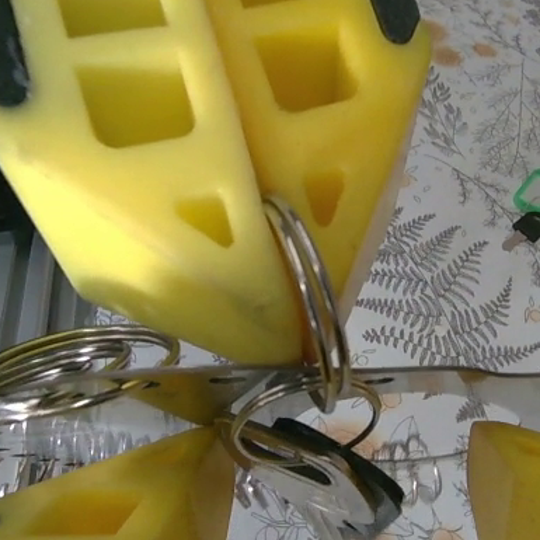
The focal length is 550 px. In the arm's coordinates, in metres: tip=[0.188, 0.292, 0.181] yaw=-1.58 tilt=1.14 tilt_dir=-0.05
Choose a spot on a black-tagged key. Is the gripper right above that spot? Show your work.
Black-tagged key: at (532, 225)
Going straight down, the gripper lands at: (351, 450)
Error right in the image: about 0.133 m
Error up in the image: about 0.199 m
Image right, in the arm's axes = (cos(yaw), sin(yaw)) = (cos(-1.58), sin(-1.58)) = (-0.009, -1.000)
Image up, in the arm's axes = (-sin(yaw), cos(yaw)) = (1.000, -0.009)
Move = error right * image right + error up * image up = 0.133 * (-0.009, -1.000) + 0.199 * (1.000, -0.009) = (0.198, -0.135) m
Goal = tip + move = (0.188, 0.292) + (0.198, -0.135) = (0.386, 0.157) m
Distance to move = sqrt(0.198^2 + (-0.135)^2) = 0.240 m
Lined up (within 0.02 m)? 0.240 >= 0.02, so no
